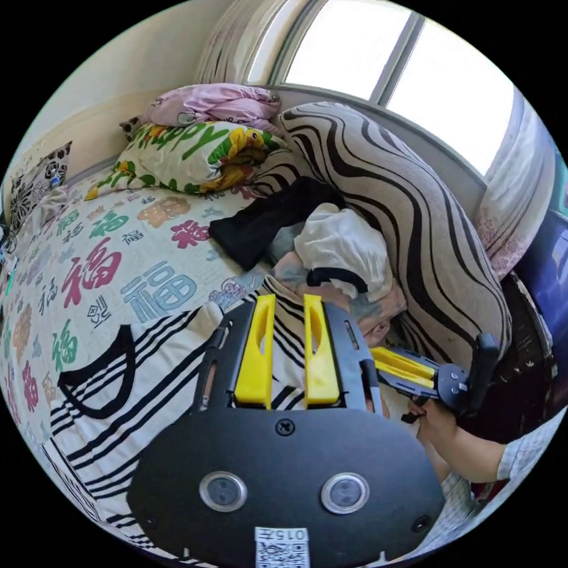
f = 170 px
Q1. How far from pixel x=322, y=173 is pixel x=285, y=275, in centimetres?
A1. 32 centimetres or so.

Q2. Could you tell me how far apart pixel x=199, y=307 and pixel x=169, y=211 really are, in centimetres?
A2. I get 41 centimetres.

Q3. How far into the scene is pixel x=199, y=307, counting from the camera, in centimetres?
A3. About 31 centimetres from the camera.

